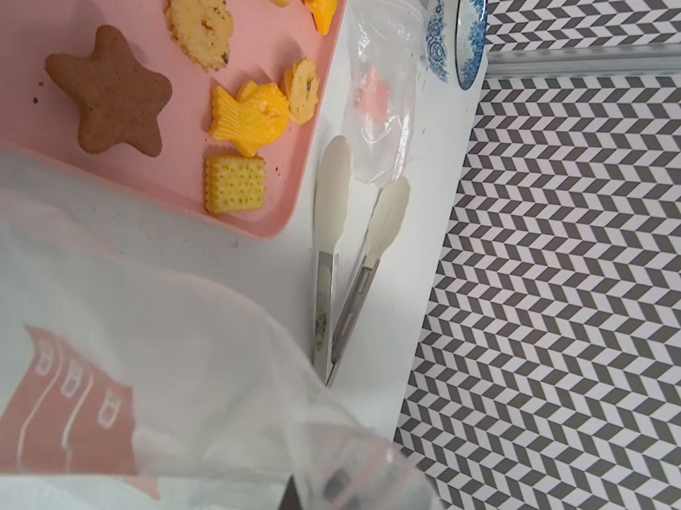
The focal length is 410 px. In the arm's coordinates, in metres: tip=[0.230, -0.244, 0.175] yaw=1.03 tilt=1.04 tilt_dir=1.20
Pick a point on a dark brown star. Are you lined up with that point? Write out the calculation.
Dark brown star: at (112, 93)
Going straight down, the gripper lands at: (302, 485)
Gap right in the image ≈ 0.062 m, ignoring height (the point only appears left of the landing spot because of the viewpoint)
Gap up in the image ≈ 0.083 m
Image right, in the arm's axes = (cos(yaw), sin(yaw)) = (cos(1.03), sin(1.03)) = (0.515, 0.857)
Image up, in the arm's axes = (-sin(yaw), cos(yaw)) = (-0.857, 0.515)
Move = gap right · image right + gap up · image up = 0.062 · (0.515, 0.857) + 0.083 · (-0.857, 0.515) = (-0.039, 0.096) m
New position = tip + move = (0.230, -0.244) + (-0.039, 0.096) = (0.191, -0.148) m
Length of the move = √((-0.039)² + 0.096²) = 0.104 m
Lined up (within 0.02 m)? 0.104 ≥ 0.02, so no
